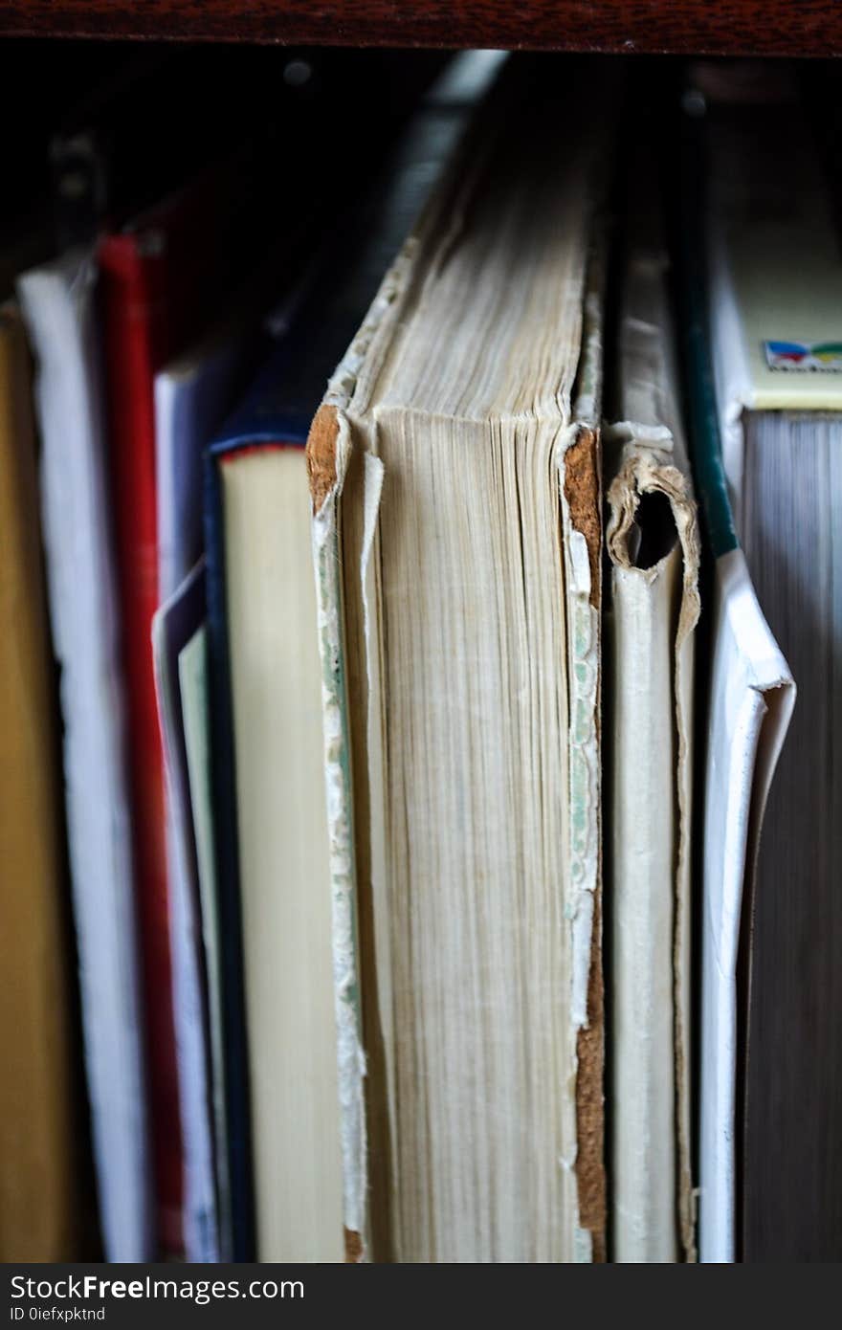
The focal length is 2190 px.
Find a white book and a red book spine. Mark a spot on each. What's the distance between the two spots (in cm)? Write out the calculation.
White book: at (89, 739), depth ~ 41.7 cm
Red book spine: at (140, 601), depth ~ 41.6 cm
Difference in the image plane ~ 2.8 cm
Depth difference = 41.7 - 41.6 = 0.1 cm
Total distance = sqrt(difference in the image plane**2 + depth difference**2) = sqrt(2.8**2 + 0.1**2) = 2.8 cm
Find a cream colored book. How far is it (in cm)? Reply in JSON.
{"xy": [476, 698], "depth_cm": 35.2}
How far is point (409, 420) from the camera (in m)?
0.337
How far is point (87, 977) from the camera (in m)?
0.429
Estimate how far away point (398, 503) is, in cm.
34.1
